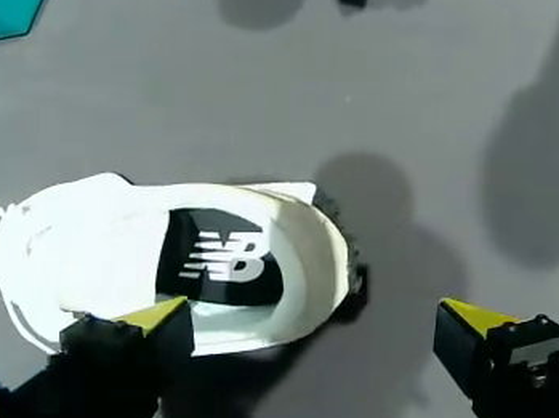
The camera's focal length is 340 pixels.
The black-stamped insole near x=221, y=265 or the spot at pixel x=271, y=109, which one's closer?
the black-stamped insole near x=221, y=265

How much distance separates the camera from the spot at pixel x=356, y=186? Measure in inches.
9.1 inches

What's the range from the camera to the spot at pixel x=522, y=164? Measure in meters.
0.216 meters

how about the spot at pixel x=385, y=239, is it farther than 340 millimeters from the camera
no

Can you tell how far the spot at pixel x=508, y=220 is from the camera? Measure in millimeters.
218 millimeters

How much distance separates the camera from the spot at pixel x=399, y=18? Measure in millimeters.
227 millimeters

